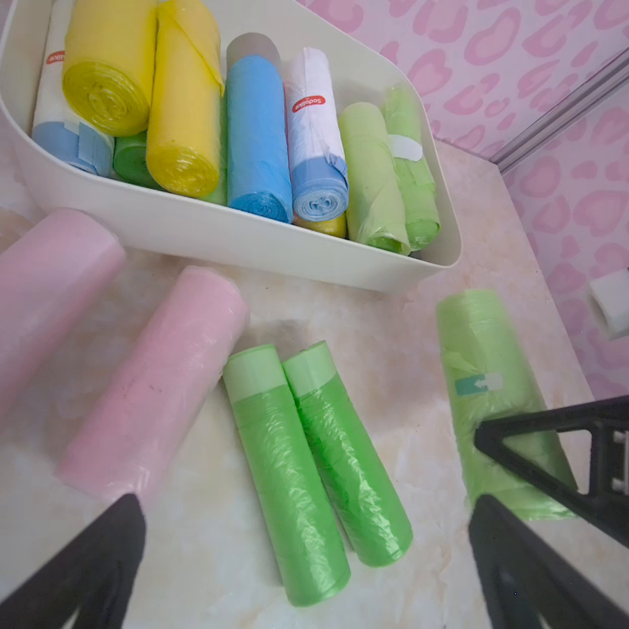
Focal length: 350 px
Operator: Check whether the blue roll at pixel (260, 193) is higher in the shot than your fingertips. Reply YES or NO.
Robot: YES
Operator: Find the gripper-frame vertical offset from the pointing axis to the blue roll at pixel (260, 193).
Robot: Up: 5.1 centimetres
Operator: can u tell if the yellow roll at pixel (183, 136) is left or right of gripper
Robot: Left
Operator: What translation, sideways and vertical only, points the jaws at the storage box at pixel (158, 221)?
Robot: Left: 9.0 centimetres, then up: 3.8 centimetres
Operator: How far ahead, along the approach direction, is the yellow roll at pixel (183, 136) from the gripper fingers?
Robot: ~16.7 centimetres
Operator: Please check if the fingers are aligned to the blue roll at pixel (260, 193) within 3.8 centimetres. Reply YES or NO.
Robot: NO
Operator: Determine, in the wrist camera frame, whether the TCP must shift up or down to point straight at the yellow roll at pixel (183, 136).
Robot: Up
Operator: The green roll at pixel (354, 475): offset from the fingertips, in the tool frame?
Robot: Right: 3.3 centimetres, then down: 11.3 centimetres, then forward: 10.6 centimetres
